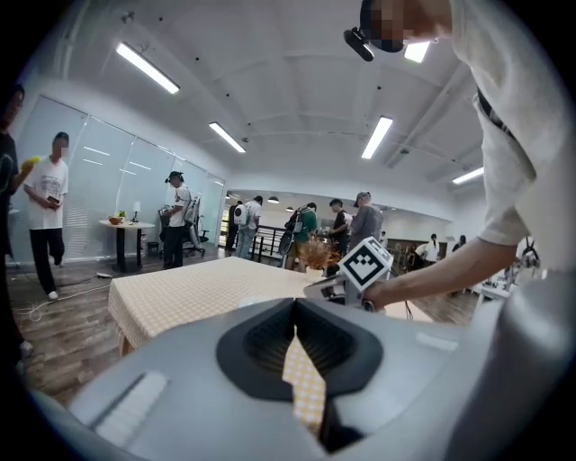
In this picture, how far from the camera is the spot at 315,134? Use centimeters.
It's roughly 314.9 centimeters from the lens.
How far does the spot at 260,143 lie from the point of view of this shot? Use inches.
The depth is 149.8 inches.
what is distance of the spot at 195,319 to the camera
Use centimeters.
Around 28.2 centimeters.
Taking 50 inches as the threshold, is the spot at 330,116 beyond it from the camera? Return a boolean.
True
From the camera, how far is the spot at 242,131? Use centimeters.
318.7 centimeters from the camera.
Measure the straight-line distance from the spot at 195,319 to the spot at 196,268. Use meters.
My estimate is 0.413 meters.
